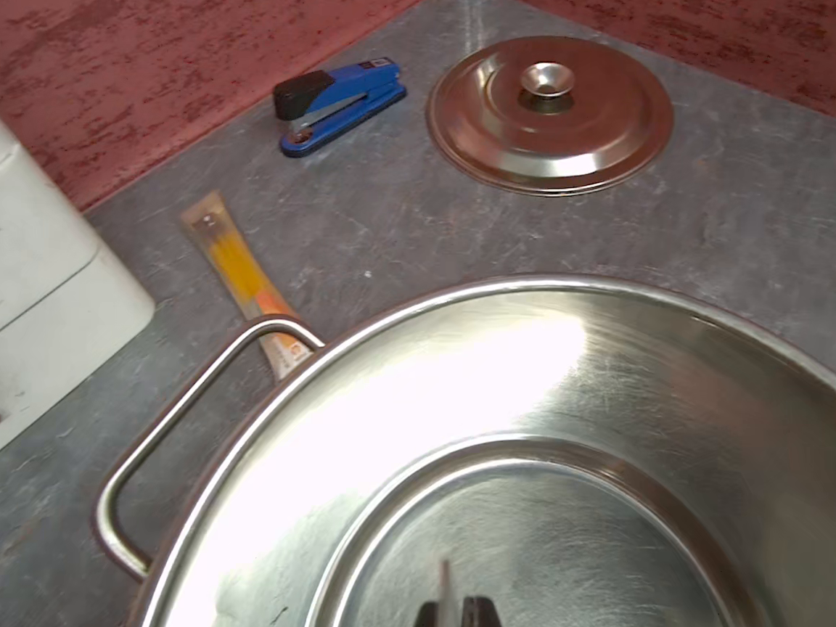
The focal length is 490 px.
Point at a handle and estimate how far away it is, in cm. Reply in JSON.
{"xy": [120, 549], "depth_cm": 16.1}
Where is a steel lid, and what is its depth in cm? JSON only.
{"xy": [551, 110], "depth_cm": 51.1}
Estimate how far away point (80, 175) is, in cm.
50.1
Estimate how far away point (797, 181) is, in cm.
46.7
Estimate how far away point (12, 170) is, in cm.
29.1
